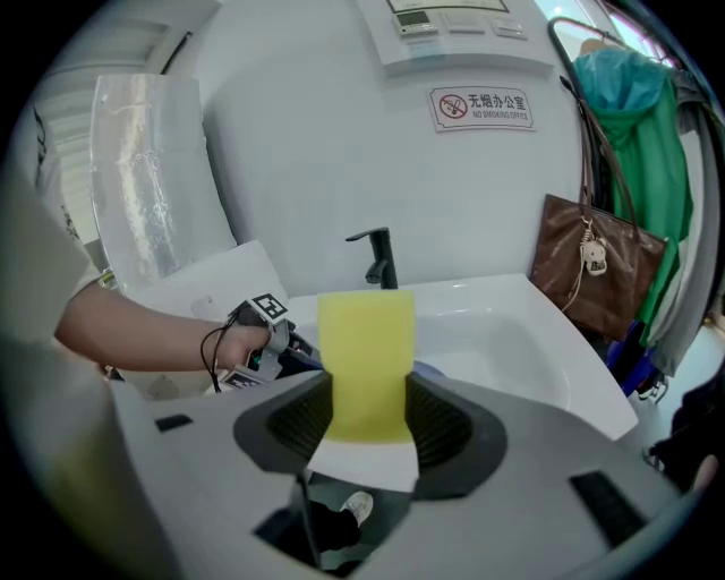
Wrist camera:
Prompt: Is the spot at pixel column 385, row 397 less than 18 cm away from where the picture was taken? True or false?
Response: true

Prompt: Estimate the camera's range to the spot at pixel column 363, row 346.
Response: ~10.5 cm

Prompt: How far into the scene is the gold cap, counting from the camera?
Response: I can't tell, because I don't see any gold cap.

